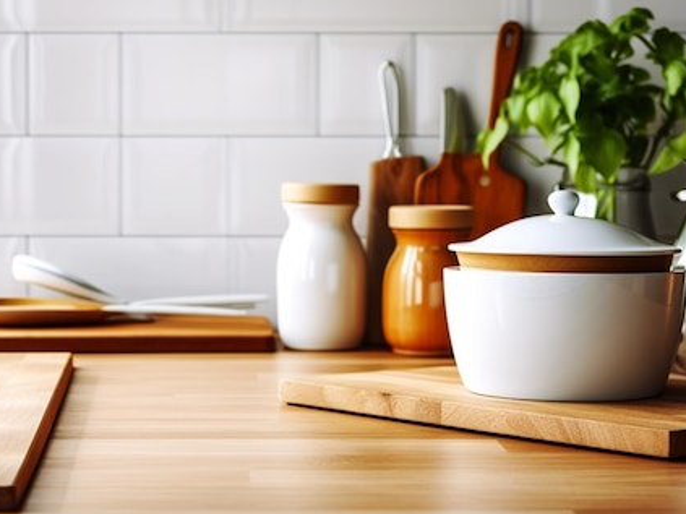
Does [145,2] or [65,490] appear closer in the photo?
[65,490]

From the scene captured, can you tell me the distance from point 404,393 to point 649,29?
0.70 metres

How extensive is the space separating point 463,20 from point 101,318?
0.56 metres

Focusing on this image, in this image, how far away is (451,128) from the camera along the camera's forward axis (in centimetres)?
158

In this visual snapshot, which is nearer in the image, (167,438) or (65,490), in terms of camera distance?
(65,490)

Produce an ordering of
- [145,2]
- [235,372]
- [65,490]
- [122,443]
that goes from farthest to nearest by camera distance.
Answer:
[145,2], [235,372], [122,443], [65,490]

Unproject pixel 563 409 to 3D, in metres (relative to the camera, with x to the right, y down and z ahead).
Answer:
(0.15, 0.11, 0.93)

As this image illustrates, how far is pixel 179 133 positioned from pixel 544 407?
80cm

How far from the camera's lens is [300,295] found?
1.47 metres

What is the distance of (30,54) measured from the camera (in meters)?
1.61

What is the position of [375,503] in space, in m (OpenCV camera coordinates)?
(0.02, 0.13, 0.71)

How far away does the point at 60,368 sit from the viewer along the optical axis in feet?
3.81

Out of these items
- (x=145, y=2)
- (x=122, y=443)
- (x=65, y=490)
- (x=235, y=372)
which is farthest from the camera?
(x=145, y=2)

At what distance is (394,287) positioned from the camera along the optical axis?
4.73ft

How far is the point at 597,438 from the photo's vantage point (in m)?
0.88

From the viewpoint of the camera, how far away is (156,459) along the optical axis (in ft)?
2.72

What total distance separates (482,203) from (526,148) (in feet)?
0.30

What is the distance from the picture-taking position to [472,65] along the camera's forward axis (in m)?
1.62

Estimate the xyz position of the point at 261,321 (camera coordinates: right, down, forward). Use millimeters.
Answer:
(-95, 76, 1560)

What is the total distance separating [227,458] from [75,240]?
2.73 feet

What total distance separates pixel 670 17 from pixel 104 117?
70cm

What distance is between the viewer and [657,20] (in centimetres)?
162
